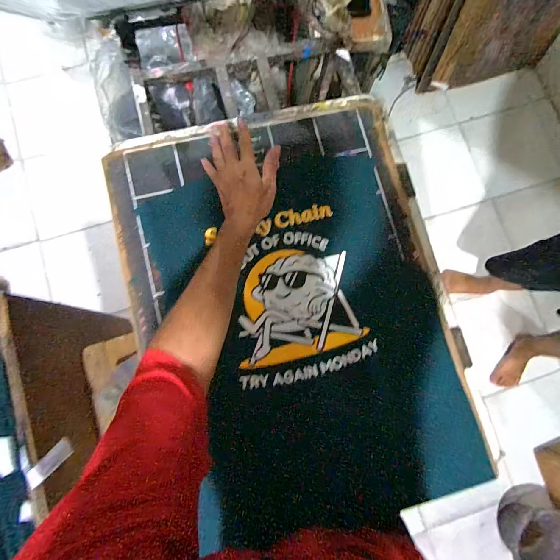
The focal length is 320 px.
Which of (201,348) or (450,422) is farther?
(450,422)

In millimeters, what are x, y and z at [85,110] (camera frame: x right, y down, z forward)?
(-1028, -897, 1665)

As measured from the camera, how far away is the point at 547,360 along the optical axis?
1367 mm

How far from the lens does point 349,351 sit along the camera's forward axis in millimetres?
623

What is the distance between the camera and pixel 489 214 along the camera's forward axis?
1.576m

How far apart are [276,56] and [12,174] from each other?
139.2cm

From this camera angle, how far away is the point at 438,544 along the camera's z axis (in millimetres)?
1302

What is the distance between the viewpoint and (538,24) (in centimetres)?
141.5

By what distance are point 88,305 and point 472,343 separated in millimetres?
1688

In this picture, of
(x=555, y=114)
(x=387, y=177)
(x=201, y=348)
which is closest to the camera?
(x=201, y=348)

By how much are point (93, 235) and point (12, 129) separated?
72.1cm

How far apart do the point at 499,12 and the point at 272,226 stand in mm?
1486

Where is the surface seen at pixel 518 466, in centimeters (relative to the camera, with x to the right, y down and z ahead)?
(96.3, 75.3, 130.4)

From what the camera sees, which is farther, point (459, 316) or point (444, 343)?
point (459, 316)

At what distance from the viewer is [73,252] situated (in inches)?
55.41

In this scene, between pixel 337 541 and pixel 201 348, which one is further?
pixel 337 541

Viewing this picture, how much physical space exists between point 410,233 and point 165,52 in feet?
2.823

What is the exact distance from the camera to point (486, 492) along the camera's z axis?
4.243 ft

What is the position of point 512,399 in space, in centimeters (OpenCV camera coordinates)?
(97.3, 50.0, 135.2)

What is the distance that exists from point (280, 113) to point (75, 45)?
1.493 meters

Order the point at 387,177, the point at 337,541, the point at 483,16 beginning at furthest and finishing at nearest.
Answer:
the point at 483,16 → the point at 387,177 → the point at 337,541

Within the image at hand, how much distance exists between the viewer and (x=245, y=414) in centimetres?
58.5

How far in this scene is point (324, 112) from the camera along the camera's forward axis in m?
0.701
